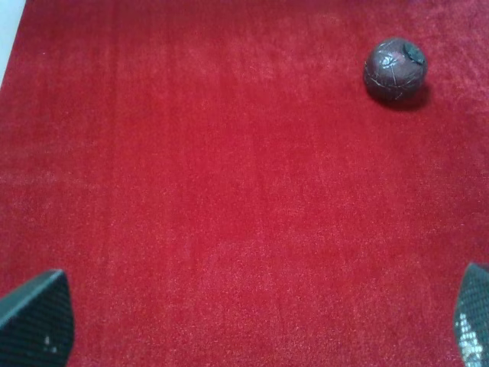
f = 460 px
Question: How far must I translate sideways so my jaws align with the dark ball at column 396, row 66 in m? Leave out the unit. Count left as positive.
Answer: -0.137

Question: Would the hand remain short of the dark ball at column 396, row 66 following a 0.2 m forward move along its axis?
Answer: yes

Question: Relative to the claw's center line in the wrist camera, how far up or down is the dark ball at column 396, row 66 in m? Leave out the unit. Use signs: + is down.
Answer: -0.007

